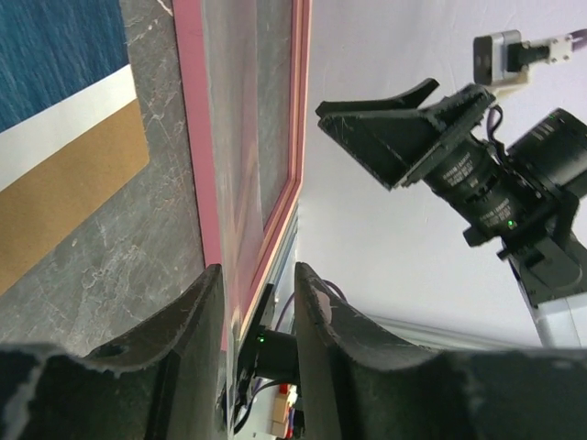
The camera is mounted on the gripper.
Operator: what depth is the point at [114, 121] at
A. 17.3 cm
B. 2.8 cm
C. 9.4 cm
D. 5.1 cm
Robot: A. 17.3 cm
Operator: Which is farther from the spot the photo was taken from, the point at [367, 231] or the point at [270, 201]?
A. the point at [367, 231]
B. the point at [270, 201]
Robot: A. the point at [367, 231]
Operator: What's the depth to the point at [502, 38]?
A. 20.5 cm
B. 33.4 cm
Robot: B. 33.4 cm
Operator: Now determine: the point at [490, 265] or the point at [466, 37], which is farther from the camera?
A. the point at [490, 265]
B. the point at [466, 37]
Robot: A. the point at [490, 265]
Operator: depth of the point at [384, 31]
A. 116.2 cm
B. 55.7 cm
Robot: B. 55.7 cm
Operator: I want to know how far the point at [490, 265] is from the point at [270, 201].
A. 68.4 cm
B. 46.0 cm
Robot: B. 46.0 cm
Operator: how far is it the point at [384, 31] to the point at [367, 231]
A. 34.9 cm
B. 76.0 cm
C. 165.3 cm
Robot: A. 34.9 cm
